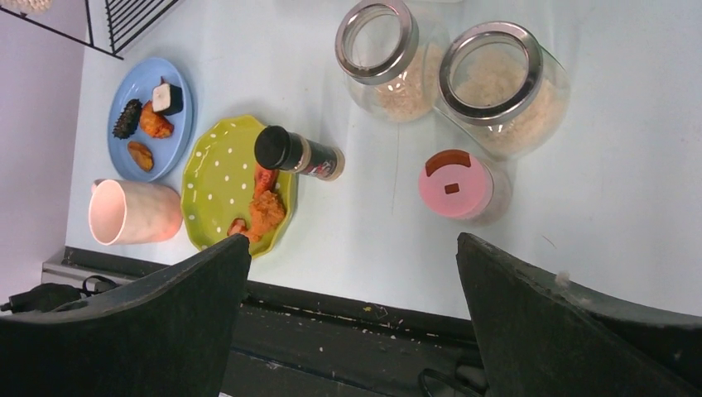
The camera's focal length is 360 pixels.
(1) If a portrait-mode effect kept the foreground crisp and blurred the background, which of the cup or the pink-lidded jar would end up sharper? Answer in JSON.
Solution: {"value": "the pink-lidded jar"}
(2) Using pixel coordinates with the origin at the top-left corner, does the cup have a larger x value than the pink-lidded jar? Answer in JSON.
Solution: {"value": "no"}
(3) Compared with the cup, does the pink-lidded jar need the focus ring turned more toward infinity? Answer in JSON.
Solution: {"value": "no"}
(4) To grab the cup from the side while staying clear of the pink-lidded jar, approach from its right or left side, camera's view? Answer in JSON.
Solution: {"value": "left"}
